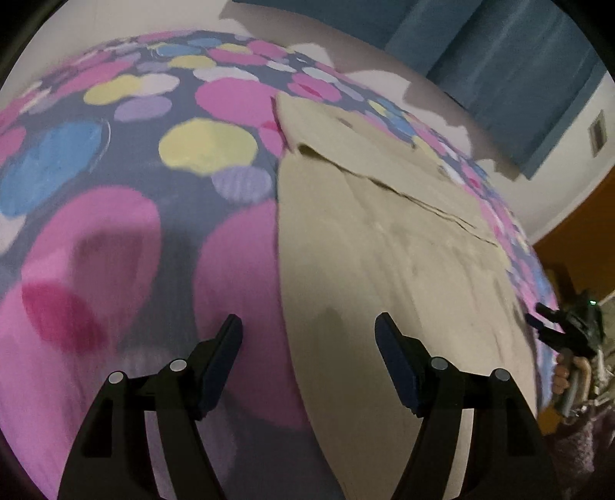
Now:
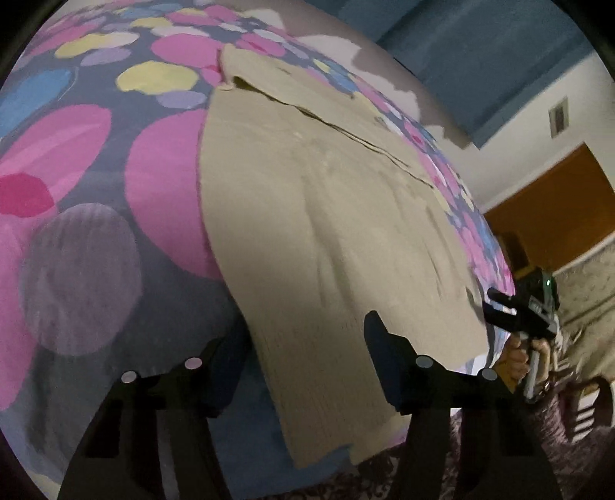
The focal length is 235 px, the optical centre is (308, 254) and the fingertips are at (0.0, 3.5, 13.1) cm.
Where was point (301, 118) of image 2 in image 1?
[376, 194]
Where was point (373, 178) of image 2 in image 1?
[449, 262]
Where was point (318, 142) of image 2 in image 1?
[398, 231]
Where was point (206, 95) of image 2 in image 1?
[272, 174]
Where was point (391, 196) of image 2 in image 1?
[466, 281]
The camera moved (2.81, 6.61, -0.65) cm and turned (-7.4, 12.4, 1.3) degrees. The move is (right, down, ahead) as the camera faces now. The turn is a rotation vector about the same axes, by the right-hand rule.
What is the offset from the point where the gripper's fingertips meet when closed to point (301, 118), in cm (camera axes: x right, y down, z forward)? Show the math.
In image 1: (376, 194)
Lens distortion: too large to triangulate
Depth ~ 25.0 cm
Right of the camera ~ -0.8 cm
Down from the camera ~ -16.4 cm
Offset = (right, down, depth) - fingertips = (-0.8, -16.4, 25.0) - (0.0, 3.5, 13.1) = (-0.8, -19.9, 11.9) cm
Between the fingers? no
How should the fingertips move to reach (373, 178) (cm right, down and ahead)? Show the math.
In image 1: (449, 262)
Lens distortion: too large to triangulate
Depth ~ 27.0 cm
Right of the camera ~ 8.0 cm
Down from the camera ~ -9.4 cm
Offset = (right, down, depth) - fingertips = (8.0, -9.4, 27.0) - (0.0, 3.5, 13.1) = (8.0, -12.9, 13.9) cm
Between the fingers? no
